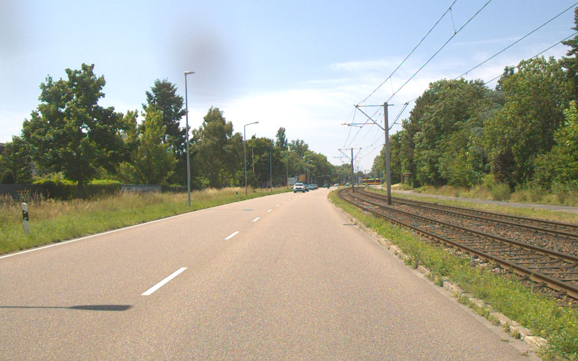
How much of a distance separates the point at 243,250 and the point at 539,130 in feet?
142

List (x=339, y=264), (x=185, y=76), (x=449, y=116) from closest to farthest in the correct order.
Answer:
1. (x=339, y=264)
2. (x=185, y=76)
3. (x=449, y=116)

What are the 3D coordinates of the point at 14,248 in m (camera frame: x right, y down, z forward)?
(-6.49, 1.54, 14.35)

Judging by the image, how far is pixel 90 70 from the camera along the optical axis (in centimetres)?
4447

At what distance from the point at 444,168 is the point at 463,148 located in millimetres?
5022

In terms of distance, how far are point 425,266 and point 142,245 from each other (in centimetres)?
857

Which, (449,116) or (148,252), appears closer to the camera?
(148,252)

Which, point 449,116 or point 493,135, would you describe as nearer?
point 493,135

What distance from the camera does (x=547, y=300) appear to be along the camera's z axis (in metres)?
7.46

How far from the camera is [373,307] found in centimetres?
777

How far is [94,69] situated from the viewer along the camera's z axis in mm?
44559

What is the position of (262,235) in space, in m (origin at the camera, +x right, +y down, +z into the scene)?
(-0.84, 1.71, 19.16)

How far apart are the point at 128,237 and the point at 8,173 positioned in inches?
1456

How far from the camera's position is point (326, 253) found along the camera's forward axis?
14053mm

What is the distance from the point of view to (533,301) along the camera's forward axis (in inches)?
277

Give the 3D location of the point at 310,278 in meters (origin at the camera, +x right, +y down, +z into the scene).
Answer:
(0.38, 1.59, 10.14)

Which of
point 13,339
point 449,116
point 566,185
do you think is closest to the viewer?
point 13,339

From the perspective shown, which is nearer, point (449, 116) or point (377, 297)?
point (377, 297)

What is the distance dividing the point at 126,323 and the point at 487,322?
4117 mm

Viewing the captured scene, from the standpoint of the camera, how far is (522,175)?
48736 millimetres

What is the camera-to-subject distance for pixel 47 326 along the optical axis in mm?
6650

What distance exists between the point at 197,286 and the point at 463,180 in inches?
2296

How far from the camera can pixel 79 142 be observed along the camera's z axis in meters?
43.9
